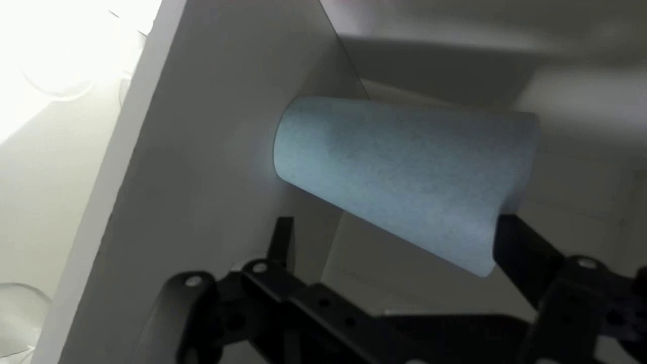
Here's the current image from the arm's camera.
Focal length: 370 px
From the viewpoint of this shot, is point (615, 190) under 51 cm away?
yes

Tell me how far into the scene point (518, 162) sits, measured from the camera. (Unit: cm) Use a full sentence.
In this image, the depth of point (518, 162) is roughly 16 cm.

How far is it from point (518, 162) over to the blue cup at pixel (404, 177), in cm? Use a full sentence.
distance from point (518, 162) to the blue cup at pixel (404, 177) is roughly 5 cm

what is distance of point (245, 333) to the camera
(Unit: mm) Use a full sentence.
In camera coordinates, point (245, 333) has a depth of 116 mm.

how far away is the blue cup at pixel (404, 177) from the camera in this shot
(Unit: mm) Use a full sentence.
Measured from the camera, the blue cup at pixel (404, 177) is 180 mm away.

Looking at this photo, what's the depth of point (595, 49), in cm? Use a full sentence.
The distance from the camera to point (595, 49) is 18 cm.

